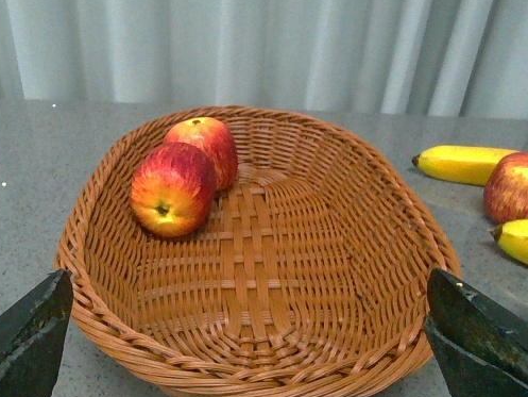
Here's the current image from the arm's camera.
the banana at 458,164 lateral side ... right
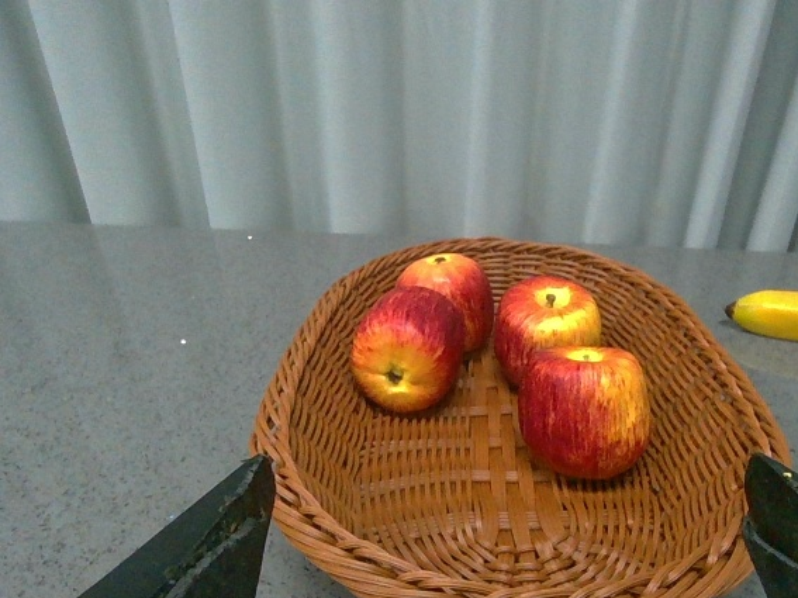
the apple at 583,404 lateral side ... right
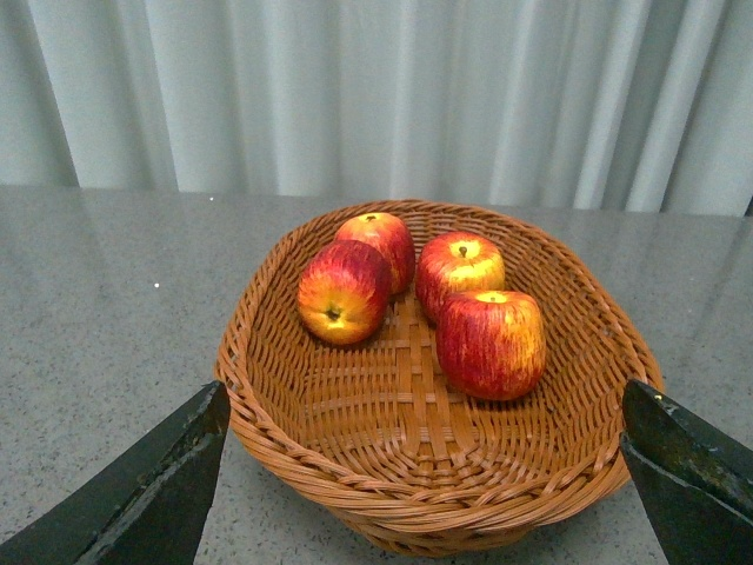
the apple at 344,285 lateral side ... left
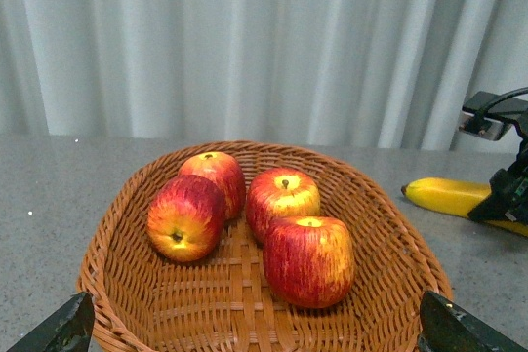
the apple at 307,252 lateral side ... right
